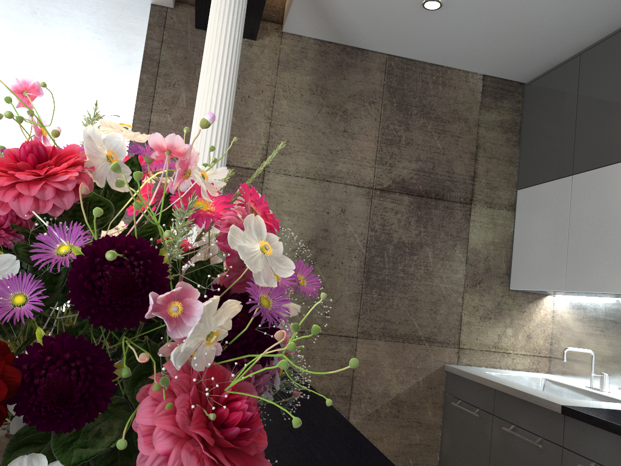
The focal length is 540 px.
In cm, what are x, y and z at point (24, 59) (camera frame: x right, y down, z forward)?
(-250, -152, 469)

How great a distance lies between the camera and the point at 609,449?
2.21 meters

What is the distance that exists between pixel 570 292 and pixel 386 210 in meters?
1.25

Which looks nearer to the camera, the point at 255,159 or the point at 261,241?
the point at 261,241

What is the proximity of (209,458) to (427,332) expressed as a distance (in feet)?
11.2

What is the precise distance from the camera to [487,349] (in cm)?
375

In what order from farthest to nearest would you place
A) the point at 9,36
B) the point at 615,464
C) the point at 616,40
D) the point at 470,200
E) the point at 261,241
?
the point at 9,36 → the point at 470,200 → the point at 616,40 → the point at 615,464 → the point at 261,241

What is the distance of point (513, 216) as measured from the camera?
387 cm

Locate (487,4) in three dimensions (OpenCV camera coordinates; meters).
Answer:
(1.00, -1.28, 3.02)

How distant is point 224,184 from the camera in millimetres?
635

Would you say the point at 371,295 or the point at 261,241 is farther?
the point at 371,295

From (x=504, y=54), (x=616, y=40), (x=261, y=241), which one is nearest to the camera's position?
(x=261, y=241)

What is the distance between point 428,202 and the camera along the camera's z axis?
12.3ft

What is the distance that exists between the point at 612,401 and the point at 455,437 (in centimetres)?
95

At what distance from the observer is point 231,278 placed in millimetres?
532

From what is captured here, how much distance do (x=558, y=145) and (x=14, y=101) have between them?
5.59m

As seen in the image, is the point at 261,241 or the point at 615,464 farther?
the point at 615,464

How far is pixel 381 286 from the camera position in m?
3.62

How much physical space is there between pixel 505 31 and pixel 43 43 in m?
3.50

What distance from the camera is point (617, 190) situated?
9.63 feet

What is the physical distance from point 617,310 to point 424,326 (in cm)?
117

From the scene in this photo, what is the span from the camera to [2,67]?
496cm

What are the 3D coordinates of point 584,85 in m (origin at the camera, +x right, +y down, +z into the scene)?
(1.69, -0.91, 3.32)
